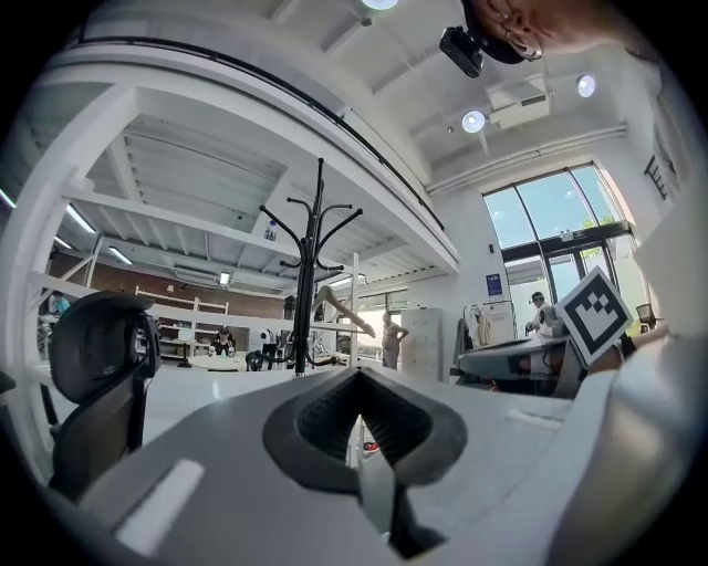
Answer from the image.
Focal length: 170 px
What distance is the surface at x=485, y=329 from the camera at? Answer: around 2.72 metres
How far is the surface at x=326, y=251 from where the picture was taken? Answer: around 3.17 metres
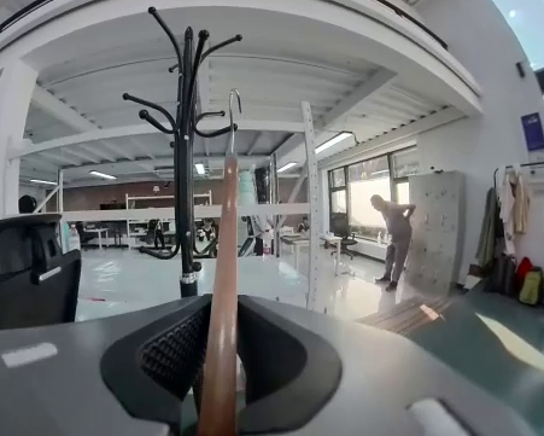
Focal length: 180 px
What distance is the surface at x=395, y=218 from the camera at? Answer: around 2.76 metres
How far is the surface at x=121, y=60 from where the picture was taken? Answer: around 0.96 metres
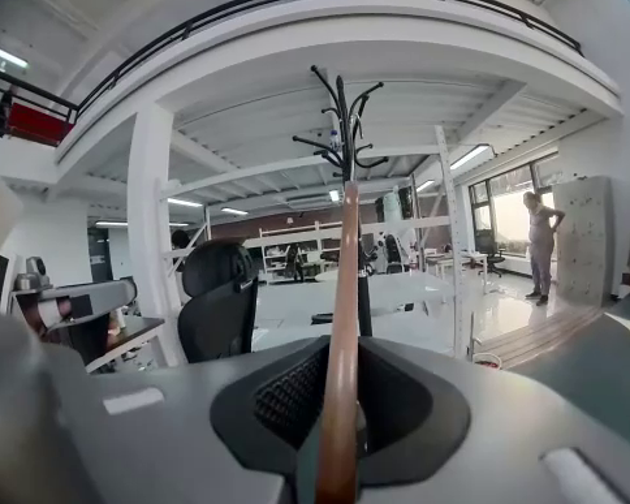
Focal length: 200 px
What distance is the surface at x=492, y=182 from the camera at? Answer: around 3.33 metres
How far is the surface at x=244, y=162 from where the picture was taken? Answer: around 3.17 metres
